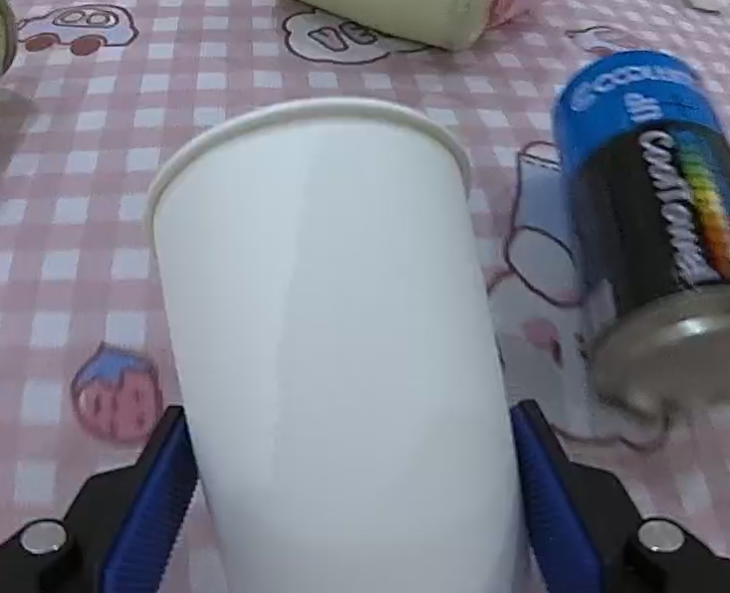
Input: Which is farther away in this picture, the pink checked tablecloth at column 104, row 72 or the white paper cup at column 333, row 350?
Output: the pink checked tablecloth
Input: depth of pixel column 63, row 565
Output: around 3 inches
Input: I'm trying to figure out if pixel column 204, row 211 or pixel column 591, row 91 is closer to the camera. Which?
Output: pixel column 204, row 211
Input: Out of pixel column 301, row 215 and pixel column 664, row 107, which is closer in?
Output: pixel column 301, row 215
